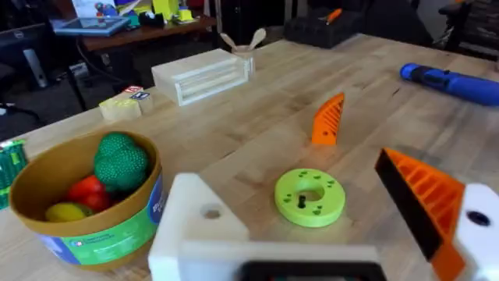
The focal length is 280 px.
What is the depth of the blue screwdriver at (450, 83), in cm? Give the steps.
Actual span ≈ 4.5 cm
Edges: (448, 93), (453, 71)
Span in pixels = sqrt((453 - 448)^2 + (93 - 71)^2) = 23 px
Depth = focal length * actual span / span in pixels = 280 * 4.5 / 23 = 54.8 cm
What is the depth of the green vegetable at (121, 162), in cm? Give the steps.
Actual span ≈ 6.4 cm
Edges: (121, 133), (121, 190)
Span in pixels = 190 - 133 = 57 px
Depth = focal length * actual span / span in pixels = 280 * 6.4 / 57 = 31.4 cm
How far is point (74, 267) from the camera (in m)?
0.318
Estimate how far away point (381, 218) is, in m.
0.359
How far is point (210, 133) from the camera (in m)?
0.519
